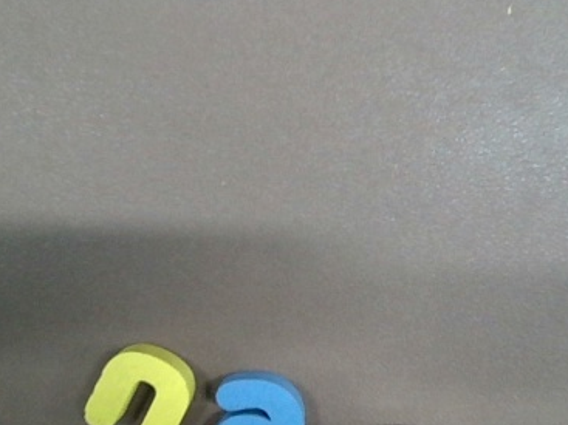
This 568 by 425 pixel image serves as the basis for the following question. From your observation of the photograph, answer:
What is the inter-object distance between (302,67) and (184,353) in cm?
8.1

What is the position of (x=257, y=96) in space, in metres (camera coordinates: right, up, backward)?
(-0.007, 0.030, -0.157)

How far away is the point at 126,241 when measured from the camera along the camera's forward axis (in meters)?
0.160

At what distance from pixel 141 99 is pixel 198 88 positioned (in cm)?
1.5

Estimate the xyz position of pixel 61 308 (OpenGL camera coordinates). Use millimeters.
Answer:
(-59, -26, -161)

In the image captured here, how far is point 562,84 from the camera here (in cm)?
15.2

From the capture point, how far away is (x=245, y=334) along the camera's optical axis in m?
0.158

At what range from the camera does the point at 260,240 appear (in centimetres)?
15.8

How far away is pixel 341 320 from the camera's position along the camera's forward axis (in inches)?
6.15

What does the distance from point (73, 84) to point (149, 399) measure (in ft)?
0.280

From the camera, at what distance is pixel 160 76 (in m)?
0.159

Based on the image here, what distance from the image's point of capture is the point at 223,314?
0.519ft

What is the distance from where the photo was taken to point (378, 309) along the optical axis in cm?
15.6

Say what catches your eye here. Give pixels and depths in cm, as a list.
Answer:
- yellow curved letter [174,393]: 15.0 cm

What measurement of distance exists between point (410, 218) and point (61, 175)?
0.302 ft
